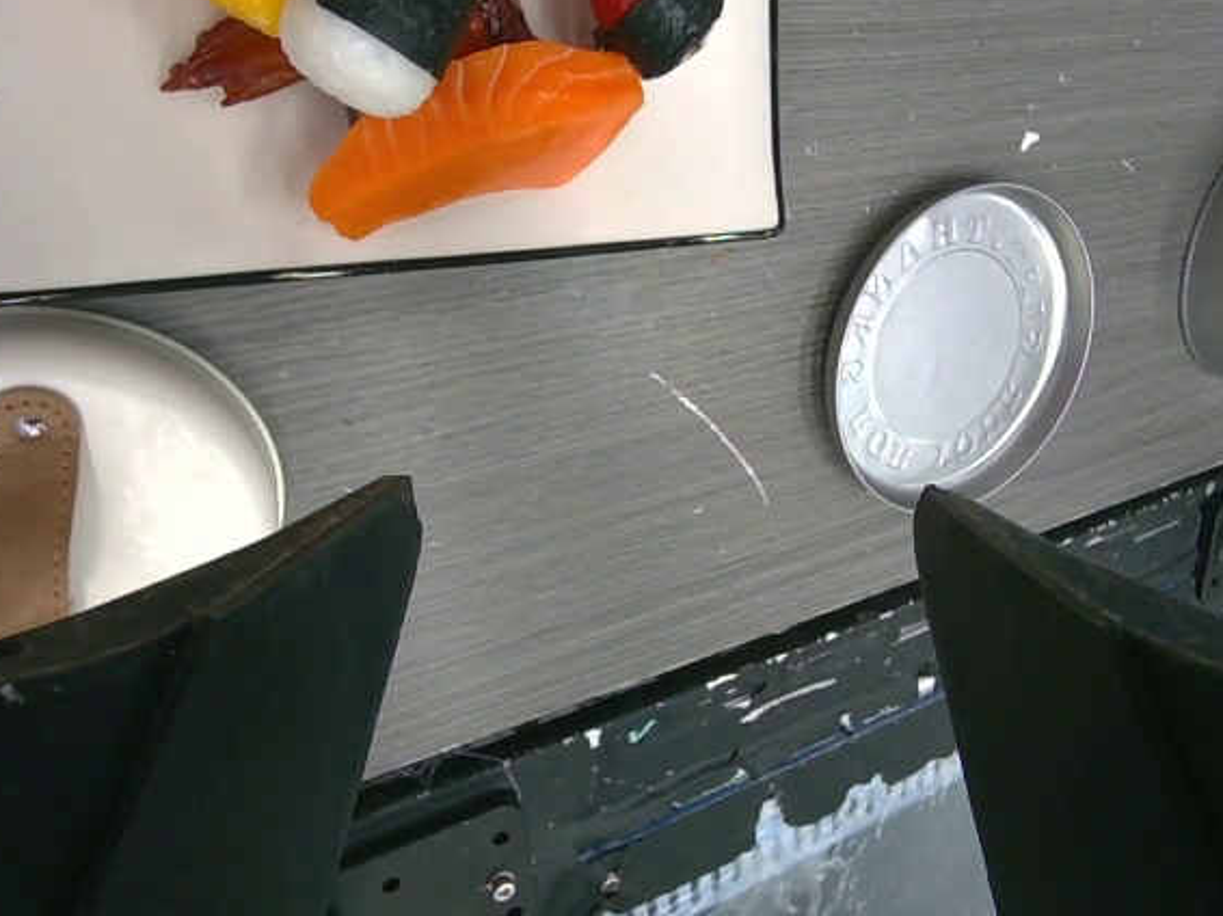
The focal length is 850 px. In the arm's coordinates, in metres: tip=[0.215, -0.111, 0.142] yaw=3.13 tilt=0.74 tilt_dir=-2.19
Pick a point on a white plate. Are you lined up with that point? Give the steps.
White plate: pixel (122, 182)
Where the gripper would land if lowered straight down: (472, 343)
Error right in the image ≈ -0.084 m
Error up in the image ≈ 0.050 m
Image right, in the arm's axes = (cos(yaw), sin(yaw)) = (cos(3.13), sin(3.13)) = (-1.000, 0.012)
Image up, in the arm's axes = (-sin(yaw), cos(yaw)) = (-0.012, -1.000)
Move = error right · image right + error up · image up = -0.084 · (-1.000, 0.012) + 0.050 · (-0.012, -1.000) = (0.083, -0.051) m
Goal = tip + move = (0.215, -0.111) + (0.083, -0.051) = (0.298, -0.162) m
Distance to move = √(0.083² + (-0.051)²) = 0.097 m
Lined up (within 0.02 m)? 0.097 ≥ 0.02, so no
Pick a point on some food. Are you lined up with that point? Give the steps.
Food: pixel (526, 115)
Where the gripper would land if lowered straight down: (472, 343)
Error right in the image ≈ 0.001 m
Error up in the image ≈ 0.066 m
Image right, in the arm's axes = (cos(yaw), sin(yaw)) = (cos(3.13), sin(3.13)) = (-1.000, 0.012)
Image up, in the arm's axes = (-sin(yaw), cos(yaw)) = (-0.012, -1.000)
Move = error right · image right + error up · image up = 0.001 · (-1.000, 0.012) + 0.066 · (-0.012, -1.000) = (-0.002, -0.066) m
Goal = tip + move = (0.215, -0.111) + (-0.002, -0.066) = (0.213, -0.177) m
Distance to move = √((-0.002)² + (-0.066)²) = 0.066 m
Lined up (within 0.02 m)? 0.066 ≥ 0.02, so no
